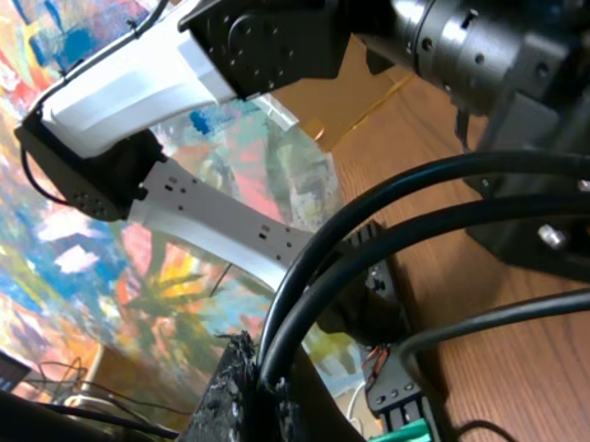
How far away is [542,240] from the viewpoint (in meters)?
0.133

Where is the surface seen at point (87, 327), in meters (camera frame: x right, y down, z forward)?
(-0.725, 0.374, 1.371)

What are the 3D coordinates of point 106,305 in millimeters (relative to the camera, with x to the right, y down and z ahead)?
(-626, 279, 1312)

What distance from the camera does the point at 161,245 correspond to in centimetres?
117.1

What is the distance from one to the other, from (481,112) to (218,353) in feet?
4.726

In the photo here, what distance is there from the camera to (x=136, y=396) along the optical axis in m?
1.473

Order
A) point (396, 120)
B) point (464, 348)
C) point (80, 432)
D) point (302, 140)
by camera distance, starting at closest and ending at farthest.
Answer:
point (80, 432) < point (464, 348) < point (396, 120) < point (302, 140)

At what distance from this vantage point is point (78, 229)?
3.702 ft

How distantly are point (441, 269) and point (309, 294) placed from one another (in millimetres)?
495

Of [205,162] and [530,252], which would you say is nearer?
[530,252]

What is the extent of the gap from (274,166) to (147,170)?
65.1 cm

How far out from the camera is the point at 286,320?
0.085 metres

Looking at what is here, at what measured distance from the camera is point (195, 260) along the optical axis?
3.968 feet

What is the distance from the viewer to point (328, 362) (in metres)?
1.452

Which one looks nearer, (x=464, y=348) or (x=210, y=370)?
(x=464, y=348)

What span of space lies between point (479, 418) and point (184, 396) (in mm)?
1469

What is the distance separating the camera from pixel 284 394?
7.2 centimetres

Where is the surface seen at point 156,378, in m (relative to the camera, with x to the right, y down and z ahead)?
(-0.542, 0.616, 1.557)

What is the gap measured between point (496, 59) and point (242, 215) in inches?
11.77

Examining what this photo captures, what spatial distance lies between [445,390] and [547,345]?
0.351 feet

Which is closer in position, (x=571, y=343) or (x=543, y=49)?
(x=543, y=49)

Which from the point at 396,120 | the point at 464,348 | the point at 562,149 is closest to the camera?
the point at 562,149

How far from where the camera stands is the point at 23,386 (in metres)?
1.319
